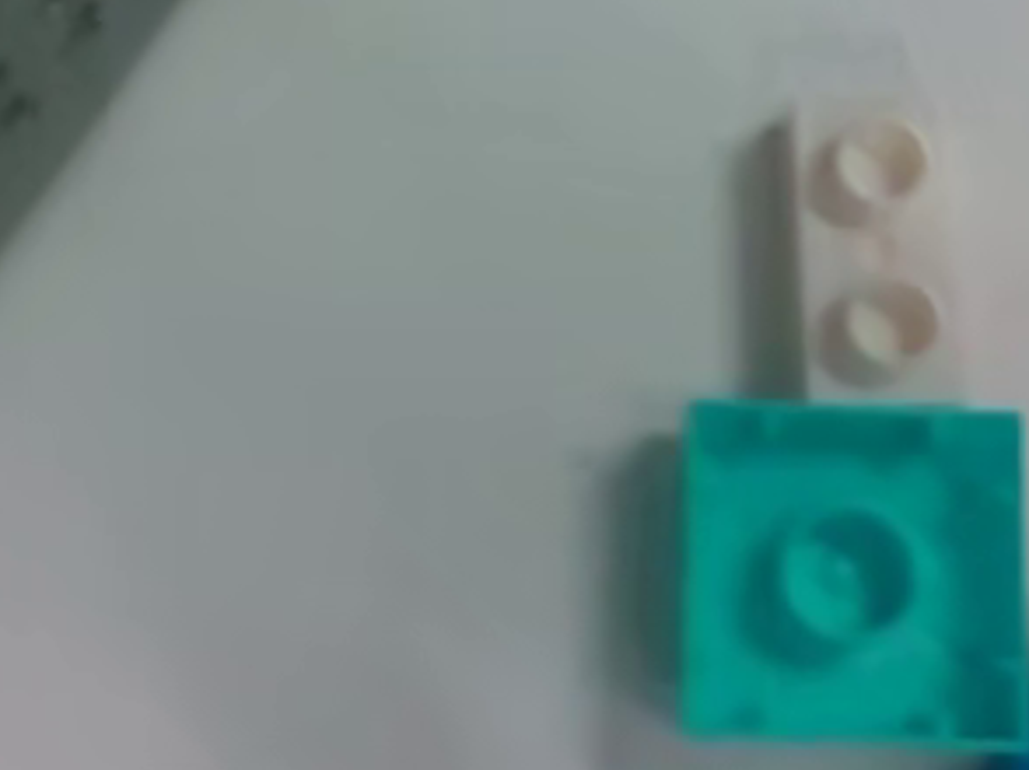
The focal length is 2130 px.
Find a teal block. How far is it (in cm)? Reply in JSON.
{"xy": [852, 575], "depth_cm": 20.6}
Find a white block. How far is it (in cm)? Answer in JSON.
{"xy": [869, 173], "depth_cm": 21.1}
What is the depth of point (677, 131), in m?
0.22
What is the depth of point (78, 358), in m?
0.22
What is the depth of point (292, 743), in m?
0.21
